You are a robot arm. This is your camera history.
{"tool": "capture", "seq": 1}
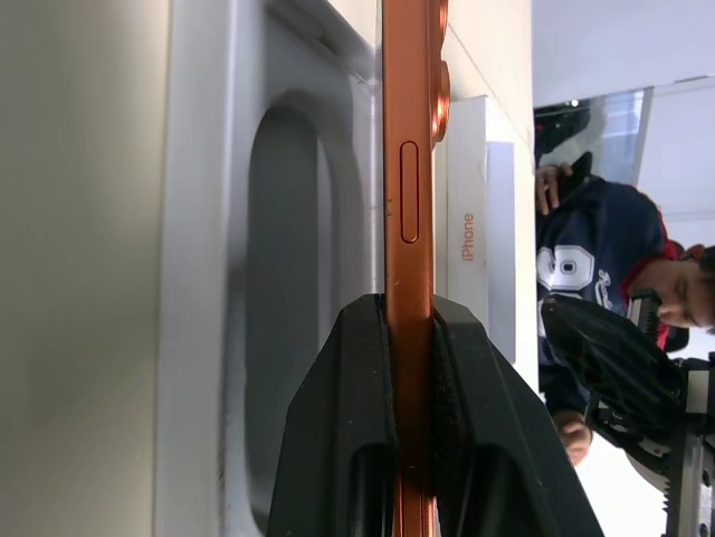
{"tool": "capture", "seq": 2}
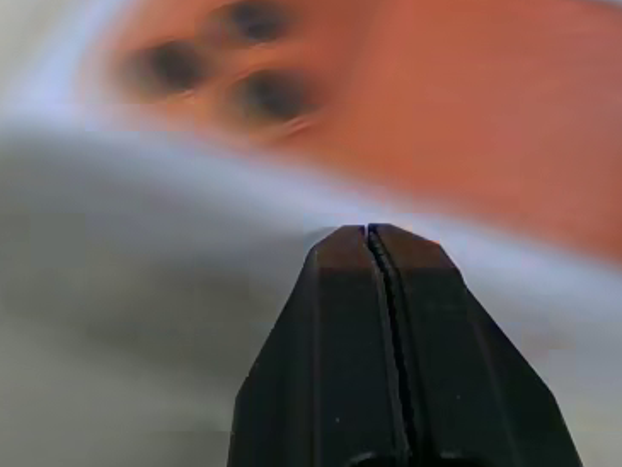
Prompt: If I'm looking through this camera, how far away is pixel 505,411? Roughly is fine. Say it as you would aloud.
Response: six centimetres

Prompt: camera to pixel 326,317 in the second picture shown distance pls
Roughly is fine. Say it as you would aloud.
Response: seven centimetres

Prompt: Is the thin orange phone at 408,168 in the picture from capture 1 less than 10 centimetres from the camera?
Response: yes

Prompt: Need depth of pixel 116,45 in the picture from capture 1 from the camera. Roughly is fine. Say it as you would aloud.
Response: ten centimetres

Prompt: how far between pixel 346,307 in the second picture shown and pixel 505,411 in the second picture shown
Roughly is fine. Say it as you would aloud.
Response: two centimetres

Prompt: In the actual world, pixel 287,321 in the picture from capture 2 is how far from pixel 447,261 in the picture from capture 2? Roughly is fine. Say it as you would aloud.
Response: two centimetres

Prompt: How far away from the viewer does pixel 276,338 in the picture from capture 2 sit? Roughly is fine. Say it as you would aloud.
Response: seven centimetres

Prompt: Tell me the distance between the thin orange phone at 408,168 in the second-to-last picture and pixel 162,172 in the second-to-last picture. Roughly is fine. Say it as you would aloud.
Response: six centimetres

